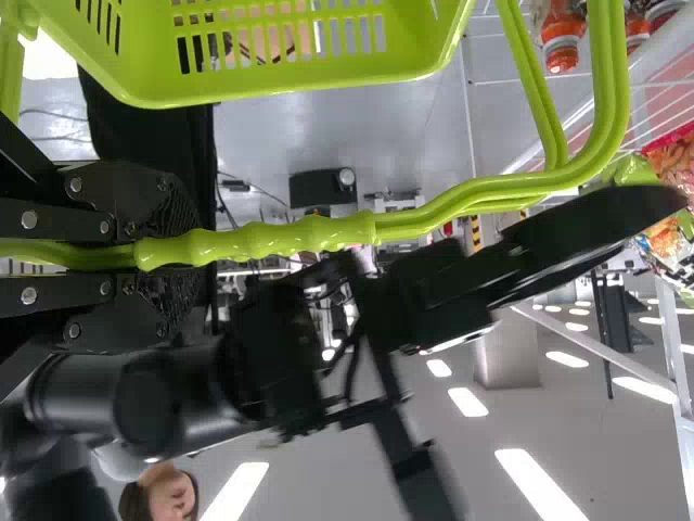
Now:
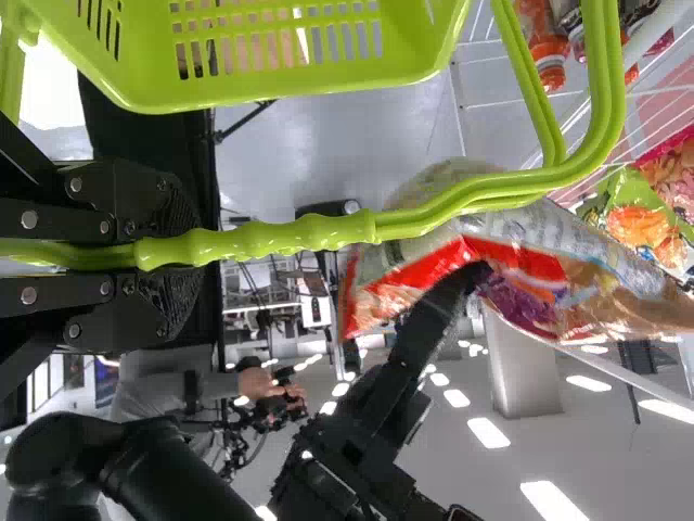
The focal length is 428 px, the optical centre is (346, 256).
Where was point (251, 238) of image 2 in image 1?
moved
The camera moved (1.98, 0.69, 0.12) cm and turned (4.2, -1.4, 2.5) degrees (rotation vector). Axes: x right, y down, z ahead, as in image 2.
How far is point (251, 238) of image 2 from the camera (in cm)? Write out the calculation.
Match in image 1: it moved, so can't triangulate
Depth ~ 14.8 cm
